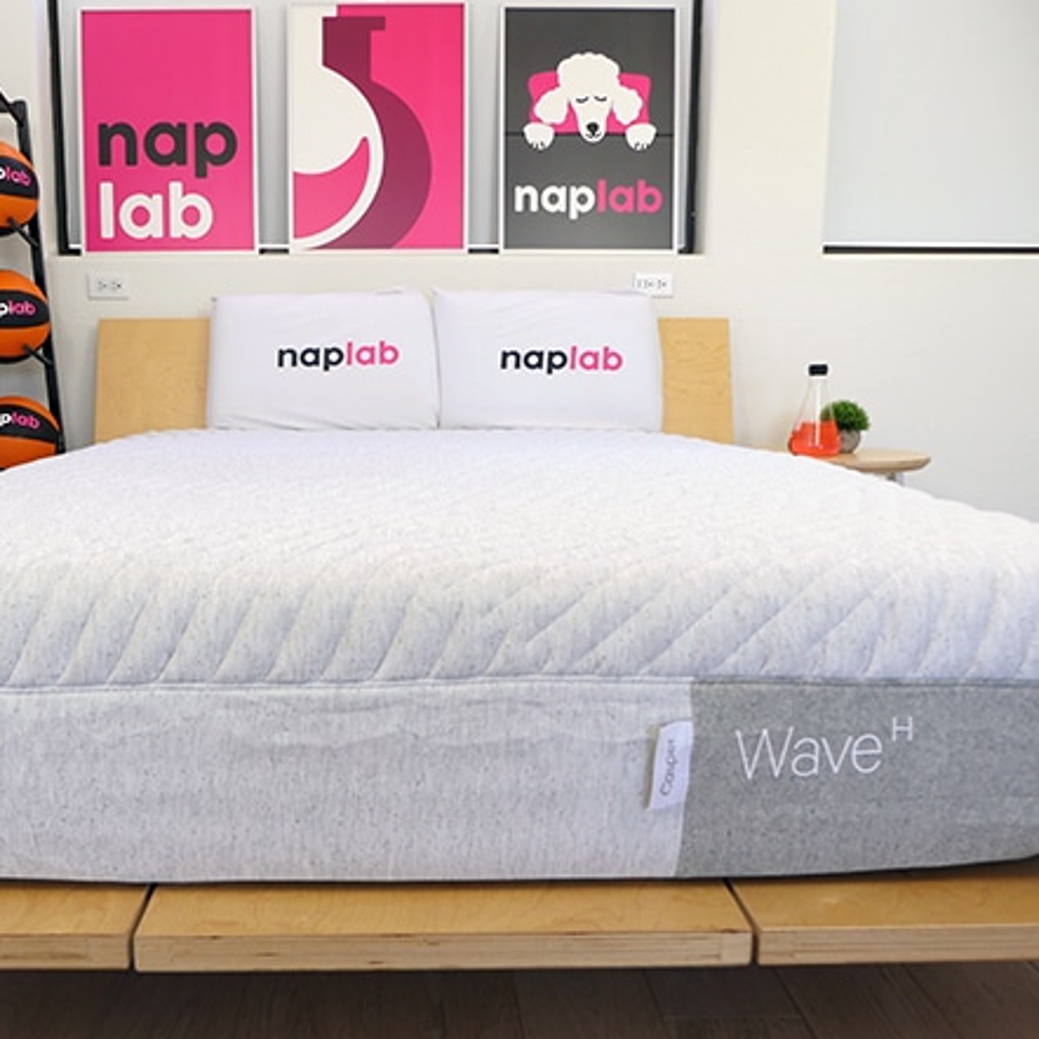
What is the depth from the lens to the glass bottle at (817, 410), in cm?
294.4
